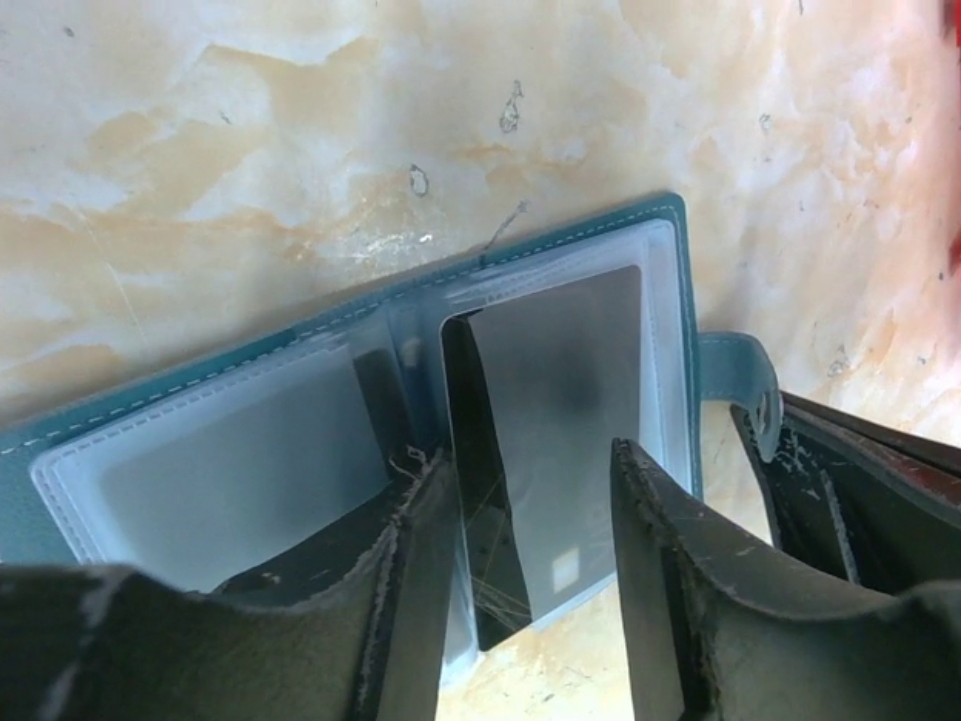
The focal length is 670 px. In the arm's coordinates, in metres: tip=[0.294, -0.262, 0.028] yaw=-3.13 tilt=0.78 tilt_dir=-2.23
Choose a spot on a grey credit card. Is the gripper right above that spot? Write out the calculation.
Grey credit card: pixel (555, 401)
Where the gripper would land: (530, 454)
Offset right in the picture ≈ 0.006 m
Offset up in the picture ≈ 0.011 m
Picture right, in the arm's axes = (cos(yaw), sin(yaw)) = (cos(-3.13), sin(-3.13)) = (-1.000, -0.012)
Picture up, in the arm's axes = (-sin(yaw), cos(yaw)) = (0.012, -1.000)
Move = offset right · picture right + offset up · picture up = 0.006 · (-1.000, -0.012) + 0.011 · (0.012, -1.000) = (-0.006, -0.011) m
Target = tip + move = (0.294, -0.262) + (-0.006, -0.011) = (0.288, -0.273) m
Length of the move = √((-0.006)² + (-0.011)²) = 0.013 m
Lined up (within 0.02 m)? 0.013 < 0.02, so yes
